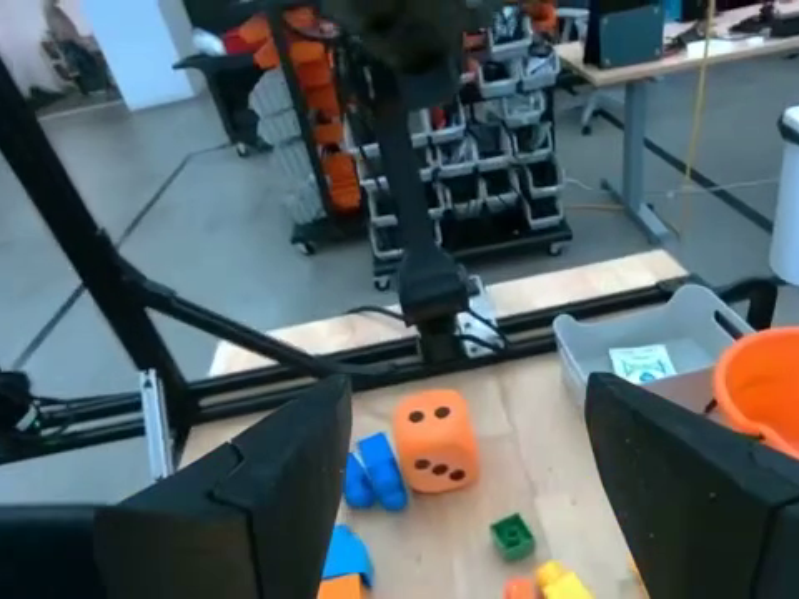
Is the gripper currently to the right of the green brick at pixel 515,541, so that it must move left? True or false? False
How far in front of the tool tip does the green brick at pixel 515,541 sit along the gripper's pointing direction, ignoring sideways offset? 29cm
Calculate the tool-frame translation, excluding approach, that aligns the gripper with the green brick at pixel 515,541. Right by 8cm, down by 32cm
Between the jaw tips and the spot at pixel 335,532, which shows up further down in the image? The spot at pixel 335,532
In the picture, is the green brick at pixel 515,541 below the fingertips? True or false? True
